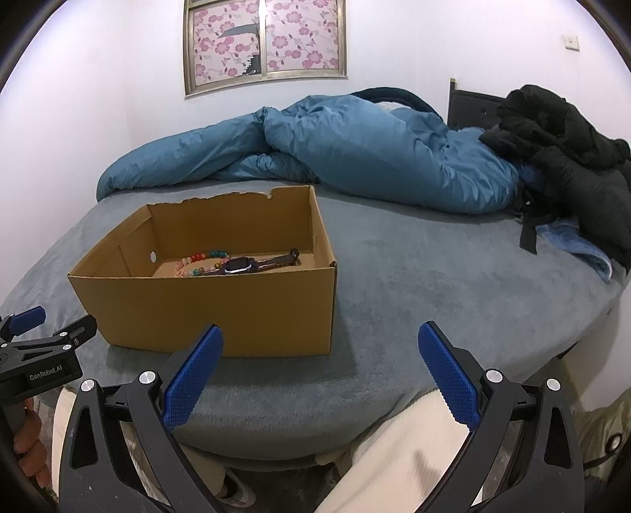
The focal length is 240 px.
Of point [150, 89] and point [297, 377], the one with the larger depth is point [150, 89].
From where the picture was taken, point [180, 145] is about 26.9 inches away.
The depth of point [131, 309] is 7.1 inches.
